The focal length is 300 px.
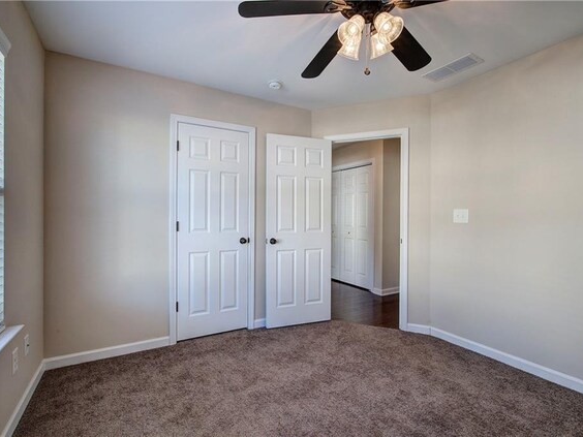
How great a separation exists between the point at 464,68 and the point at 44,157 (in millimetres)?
3395

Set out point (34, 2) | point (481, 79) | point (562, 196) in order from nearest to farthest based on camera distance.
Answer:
point (34, 2) → point (562, 196) → point (481, 79)

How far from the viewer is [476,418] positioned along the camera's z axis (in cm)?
181

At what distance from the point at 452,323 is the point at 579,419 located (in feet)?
3.67

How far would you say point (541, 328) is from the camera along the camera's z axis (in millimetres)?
2357

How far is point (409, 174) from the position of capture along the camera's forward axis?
3.22 metres

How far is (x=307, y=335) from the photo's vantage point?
3008 mm

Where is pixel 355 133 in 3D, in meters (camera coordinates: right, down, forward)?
(0.70, -0.94, 3.42)

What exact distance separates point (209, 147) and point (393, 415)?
2556mm

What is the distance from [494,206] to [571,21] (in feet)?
4.28

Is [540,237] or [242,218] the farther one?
[242,218]

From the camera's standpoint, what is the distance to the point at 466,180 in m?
2.85

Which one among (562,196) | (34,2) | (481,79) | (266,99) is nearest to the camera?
(34,2)

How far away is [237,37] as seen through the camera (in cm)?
210

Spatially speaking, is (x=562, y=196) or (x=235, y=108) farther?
(x=235, y=108)

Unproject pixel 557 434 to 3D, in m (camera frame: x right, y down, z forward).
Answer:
(1.44, 1.17, 1.72)

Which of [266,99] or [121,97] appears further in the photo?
[266,99]

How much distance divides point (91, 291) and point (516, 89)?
374cm

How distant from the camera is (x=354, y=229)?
5186 mm

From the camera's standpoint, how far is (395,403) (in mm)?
1930

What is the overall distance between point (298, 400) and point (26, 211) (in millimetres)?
2068

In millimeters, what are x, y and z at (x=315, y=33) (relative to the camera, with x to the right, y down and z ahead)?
(160, -1249, 2064)

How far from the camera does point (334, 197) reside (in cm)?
563
